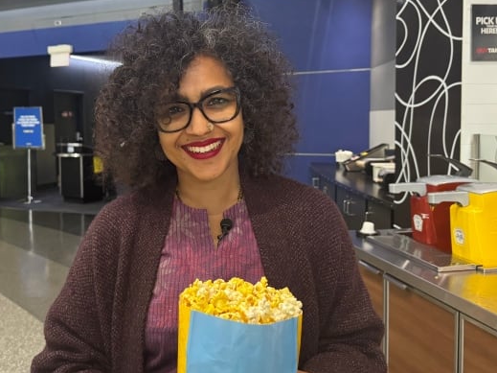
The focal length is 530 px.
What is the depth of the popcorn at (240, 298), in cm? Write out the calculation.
Edge pixels: (178, 301), (301, 302)
Real span ≈ 19.9 cm
Span in pixels = √((301 - 178)² + (302 - 301)²) = 123 px
Depth = focal length · real span / span in pixels = 530 · 19.9 / 123 = 85.7 cm
